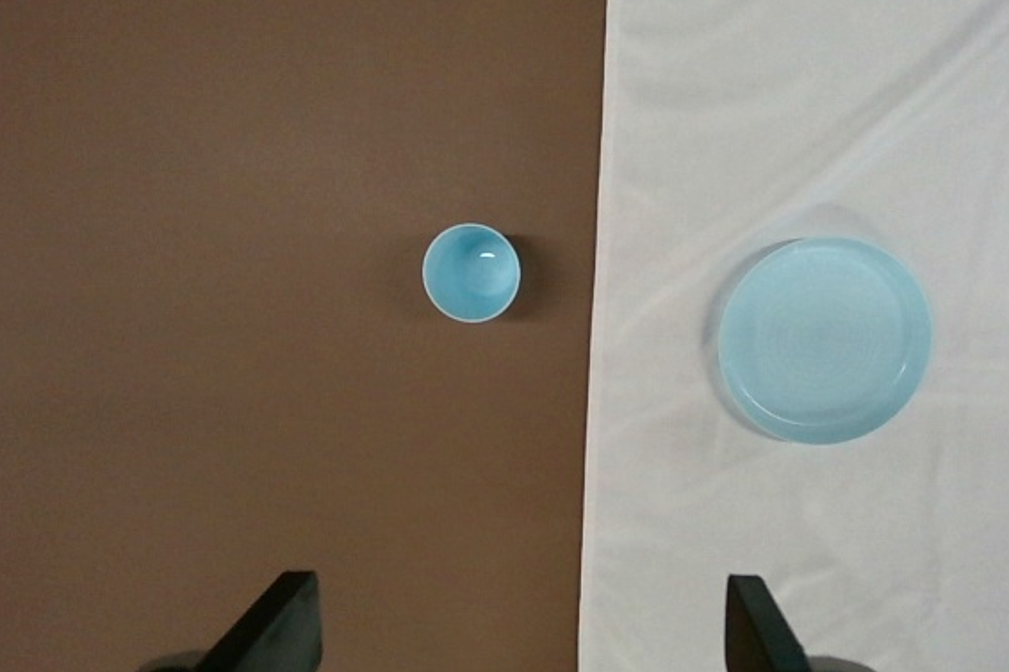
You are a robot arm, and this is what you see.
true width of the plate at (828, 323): 7.3 in.
